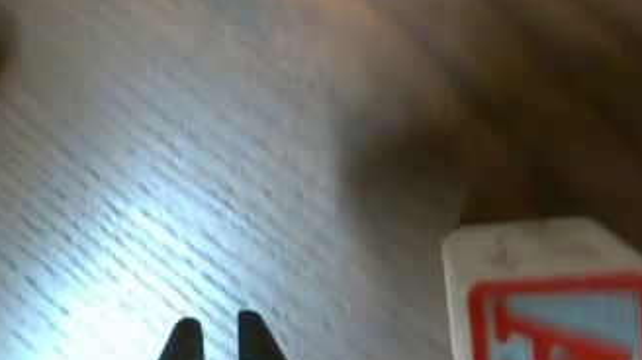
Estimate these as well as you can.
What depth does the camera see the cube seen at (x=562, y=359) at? Maybe 110mm.
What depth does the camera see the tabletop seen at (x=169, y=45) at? The tabletop seen at (x=169, y=45) sits about 134mm away.
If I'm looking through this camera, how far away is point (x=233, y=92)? Depth: 135mm.
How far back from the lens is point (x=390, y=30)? It's 131mm away.
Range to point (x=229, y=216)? The depth is 140mm.
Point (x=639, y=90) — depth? 131mm from the camera.
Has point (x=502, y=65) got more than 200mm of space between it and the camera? No.
